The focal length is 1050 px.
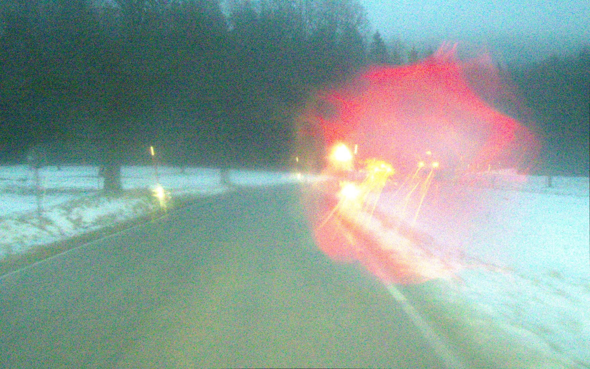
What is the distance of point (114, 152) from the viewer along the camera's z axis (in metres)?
46.0

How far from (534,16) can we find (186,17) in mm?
37277

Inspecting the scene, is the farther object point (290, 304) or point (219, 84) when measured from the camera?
point (219, 84)

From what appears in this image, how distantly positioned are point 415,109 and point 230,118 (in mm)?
23323

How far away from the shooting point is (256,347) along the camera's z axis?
28.4 feet

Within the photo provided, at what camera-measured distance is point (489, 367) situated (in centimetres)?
815

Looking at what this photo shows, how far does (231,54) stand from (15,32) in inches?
350

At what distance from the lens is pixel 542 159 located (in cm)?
633

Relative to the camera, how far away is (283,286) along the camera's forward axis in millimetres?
13052

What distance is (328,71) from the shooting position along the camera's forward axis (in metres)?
56.7

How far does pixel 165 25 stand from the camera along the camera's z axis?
4580cm

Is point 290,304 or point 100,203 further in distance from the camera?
point 100,203

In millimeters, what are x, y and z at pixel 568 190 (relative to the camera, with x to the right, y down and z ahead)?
(1644, 56, 6284)

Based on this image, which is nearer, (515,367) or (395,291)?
(515,367)

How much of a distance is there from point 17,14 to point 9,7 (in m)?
0.42

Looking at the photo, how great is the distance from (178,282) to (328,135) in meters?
43.9

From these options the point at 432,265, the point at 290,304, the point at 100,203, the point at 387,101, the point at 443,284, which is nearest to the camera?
the point at 290,304

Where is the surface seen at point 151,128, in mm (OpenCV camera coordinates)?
(-5048, -1879, 37706)

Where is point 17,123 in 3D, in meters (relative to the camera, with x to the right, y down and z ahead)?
(-10.90, -2.25, 41.68)

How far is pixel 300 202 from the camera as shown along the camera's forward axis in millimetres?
56884

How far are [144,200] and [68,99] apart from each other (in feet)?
21.1

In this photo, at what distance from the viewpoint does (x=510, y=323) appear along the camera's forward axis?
10699mm

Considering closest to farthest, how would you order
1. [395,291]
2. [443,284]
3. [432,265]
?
[395,291] → [443,284] → [432,265]
